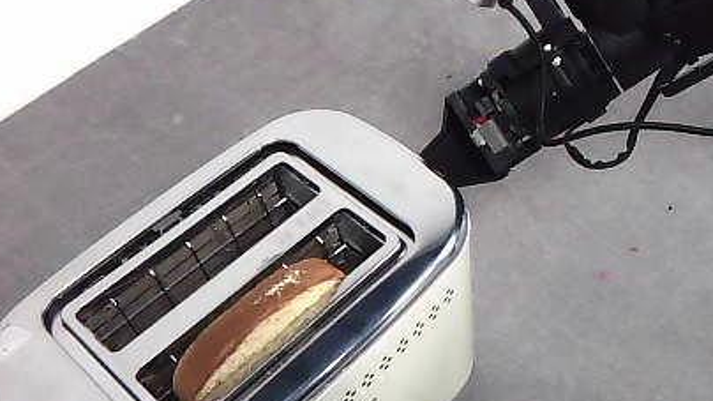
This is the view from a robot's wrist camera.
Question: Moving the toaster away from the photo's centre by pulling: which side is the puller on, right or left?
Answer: left

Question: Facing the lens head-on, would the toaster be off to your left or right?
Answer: right

